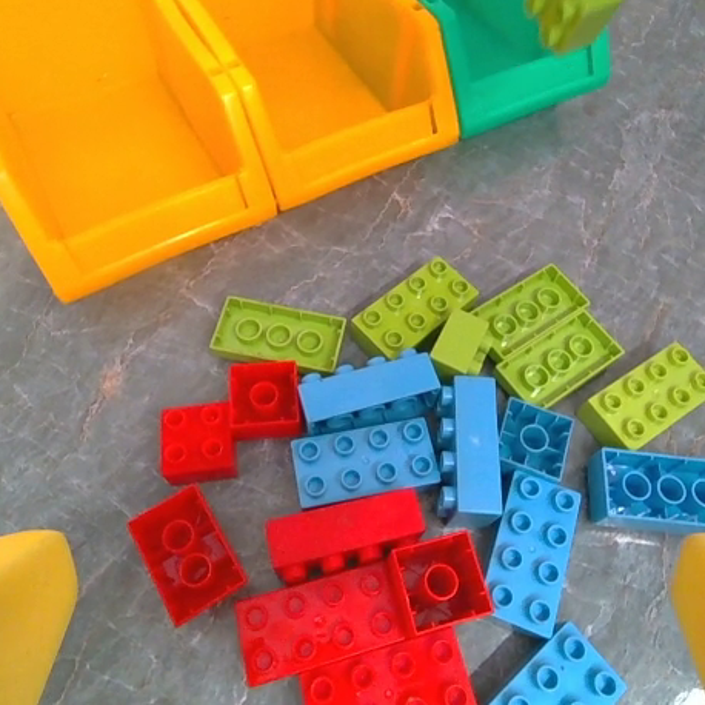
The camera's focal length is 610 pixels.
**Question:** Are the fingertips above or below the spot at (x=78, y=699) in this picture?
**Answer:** above

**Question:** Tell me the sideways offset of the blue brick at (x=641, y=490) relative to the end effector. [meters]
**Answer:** right by 0.123 m

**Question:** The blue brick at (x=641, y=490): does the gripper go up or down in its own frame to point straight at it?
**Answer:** down

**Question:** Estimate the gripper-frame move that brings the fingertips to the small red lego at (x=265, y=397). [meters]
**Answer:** left by 0.051 m, down by 0.080 m, forward by 0.177 m

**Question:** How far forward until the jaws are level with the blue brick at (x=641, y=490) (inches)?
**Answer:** 6.0 in

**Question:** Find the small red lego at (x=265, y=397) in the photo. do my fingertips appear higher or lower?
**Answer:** lower

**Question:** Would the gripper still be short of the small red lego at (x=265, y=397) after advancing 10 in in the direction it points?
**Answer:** no

